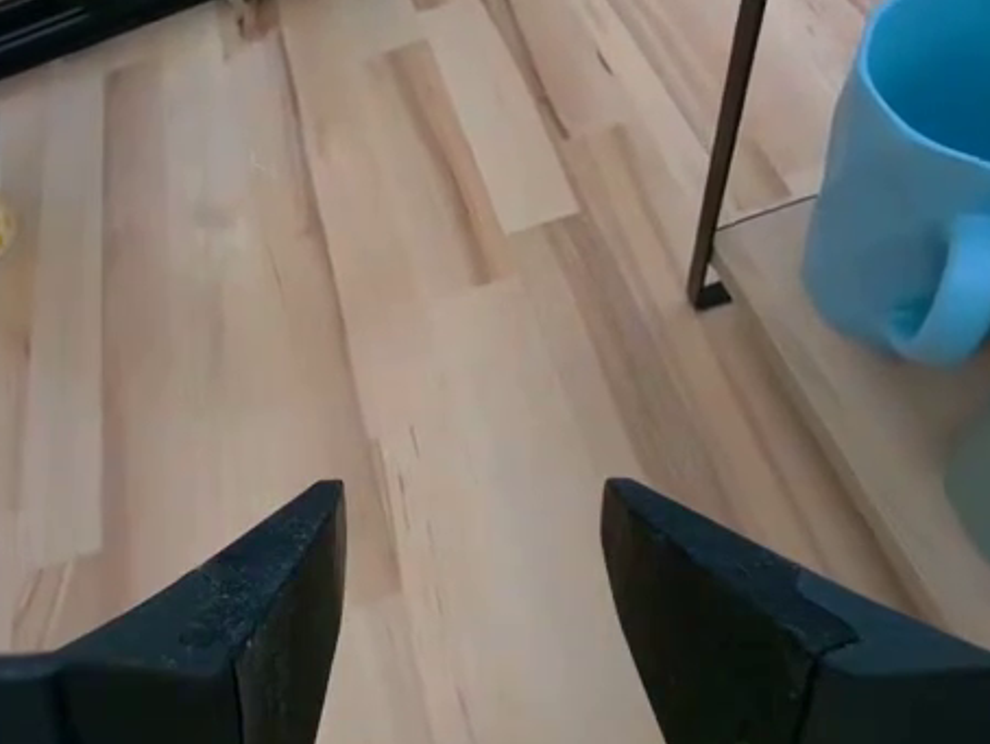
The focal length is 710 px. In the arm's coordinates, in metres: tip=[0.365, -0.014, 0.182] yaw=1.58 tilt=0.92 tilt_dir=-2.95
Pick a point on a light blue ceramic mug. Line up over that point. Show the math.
Light blue ceramic mug: pixel (967, 208)
Spot straight below the gripper: (562, 679)
Gap right in the image ≈ 0.119 m
Gap up in the image ≈ 0.090 m
Image right, in the arm's axes = (cos(yaw), sin(yaw)) = (cos(1.58), sin(1.58)) = (-0.009, 1.000)
Image up, in the arm's axes = (-sin(yaw), cos(yaw)) = (-1.000, -0.009)
Move = gap right * image right + gap up * image up = 0.119 * (-0.009, 1.000) + 0.090 * (-1.000, -0.009) = (-0.091, 0.118) m
Target = tip + move = (0.365, -0.014) + (-0.091, 0.118) = (0.274, 0.104) m
Length of the move = sqrt((-0.091)^2 + 0.118^2) = 0.149 m
Lined up before moving (within 0.02 m)? 0.149 >= 0.02, so no
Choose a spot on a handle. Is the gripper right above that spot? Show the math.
Handle: pixel (936, 337)
Spot straight below the gripper: (562, 679)
Gap right in the image ≈ 0.109 m
Gap up in the image ≈ 0.063 m
Image right, in the arm's axes = (cos(yaw), sin(yaw)) = (cos(1.58), sin(1.58)) = (-0.009, 1.000)
Image up, in the arm's axes = (-sin(yaw), cos(yaw)) = (-1.000, -0.009)
Move = gap right * image right + gap up * image up = 0.109 * (-0.009, 1.000) + 0.063 * (-1.000, -0.009) = (-0.064, 0.108) m
Target = tip + move = (0.365, -0.014) + (-0.064, 0.108) = (0.301, 0.094) m
Length of the move = sqrt((-0.064)^2 + 0.108^2) = 0.126 m
Lined up (within 0.02 m)? 0.126 >= 0.02, so no
